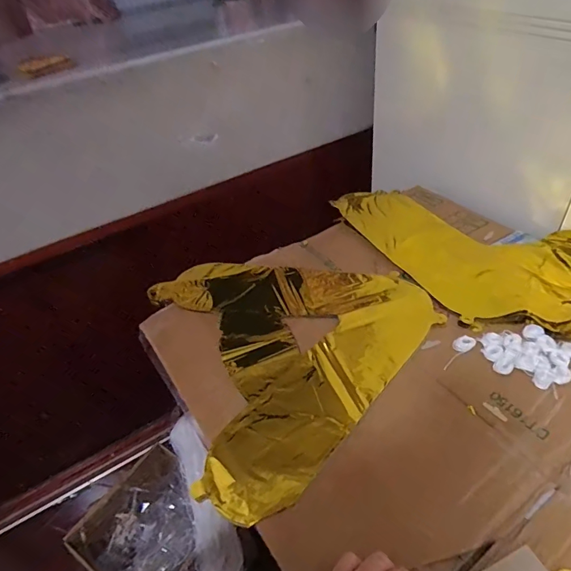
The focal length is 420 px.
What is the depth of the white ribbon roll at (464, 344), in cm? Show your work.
Edges: (452, 344), (476, 344)
Actual size ≈ 2.9 cm
Size in the image = 476 - 452 = 24 px
Depth = focal length * actual size / size in the image = 420 * 2.9 / 24 = 50.8 cm
